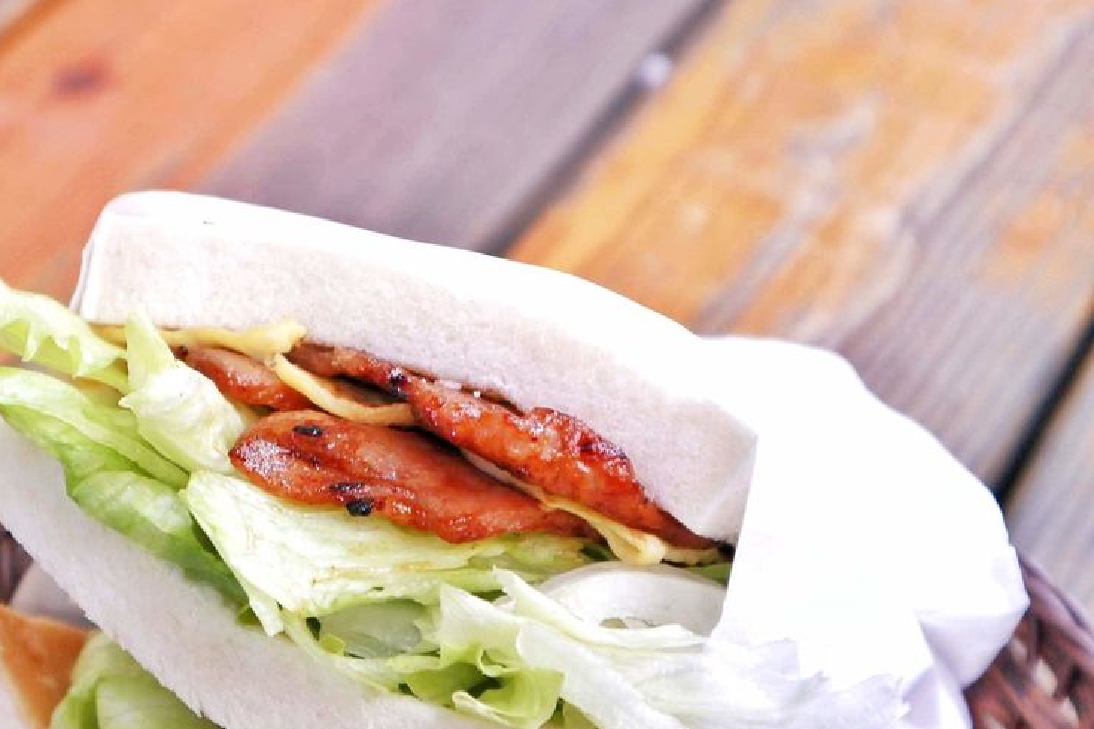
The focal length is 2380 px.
How far does the grilled pork slice at (513, 439) lie from the point of view of this shot? A rough figure will do. Say it as you would aloud. -> thirty-three centimetres
How much distance separates the camera from the white bread slice at (319, 696)? A rough figure will do. Say it as you would aloud. -> thirty-three centimetres
what is distance of the surface at (936, 568) to the camera
A rough figure will do. Say it as you would aloud. -> thirty-five centimetres
how far is the surface at (535, 525) from the sandwich at (398, 515) in real life
A rough figure will do. Say it as you would aloud. -> two centimetres
How far is the white paper wrapper at (851, 591) from where the picture was taken? A rough figure will do. Say it as you would aloud. -> thirty-three centimetres
What's the straight distance from the grilled pork slice at (513, 439) over to the white paper wrapper at (851, 591)? A rough figure will do. Say it as you would aloud. -> five centimetres
